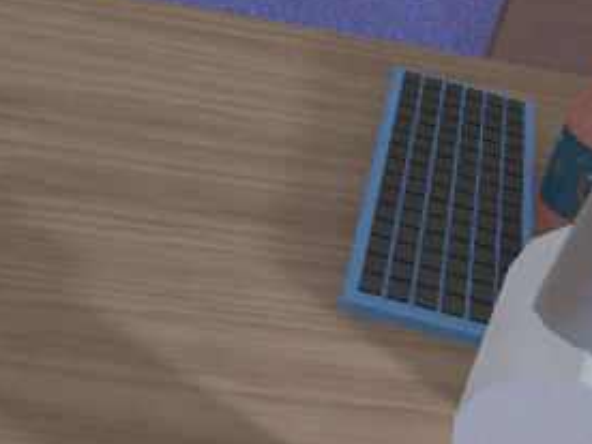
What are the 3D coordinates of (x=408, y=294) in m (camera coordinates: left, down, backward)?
(-0.076, 0.048, -0.679)

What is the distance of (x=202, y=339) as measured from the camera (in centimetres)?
64.3

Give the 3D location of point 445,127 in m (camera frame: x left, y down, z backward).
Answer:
(-0.124, -0.078, -0.832)

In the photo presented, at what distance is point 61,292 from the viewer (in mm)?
652

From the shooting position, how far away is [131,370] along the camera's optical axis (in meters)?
0.62

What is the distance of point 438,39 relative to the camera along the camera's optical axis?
7.634 feet

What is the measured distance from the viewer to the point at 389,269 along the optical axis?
0.70 m

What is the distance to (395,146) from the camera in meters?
0.80

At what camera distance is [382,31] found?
7.576ft

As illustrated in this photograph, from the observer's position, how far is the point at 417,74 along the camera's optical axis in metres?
0.89
